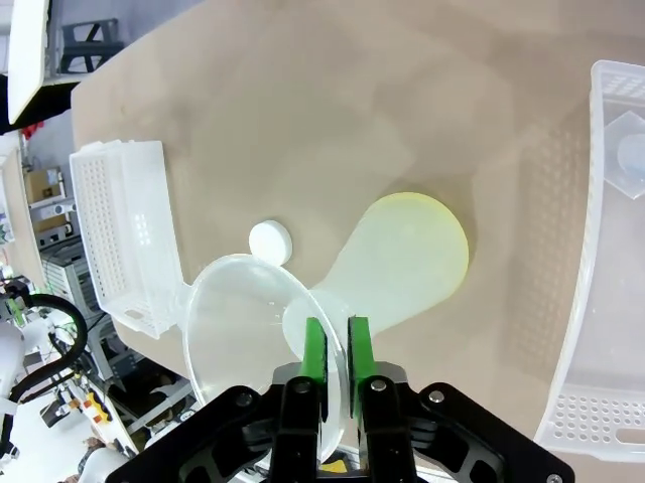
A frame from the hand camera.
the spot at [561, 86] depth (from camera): 21.7 cm
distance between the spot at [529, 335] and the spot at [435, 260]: 12.9 cm
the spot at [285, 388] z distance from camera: 10.1 cm
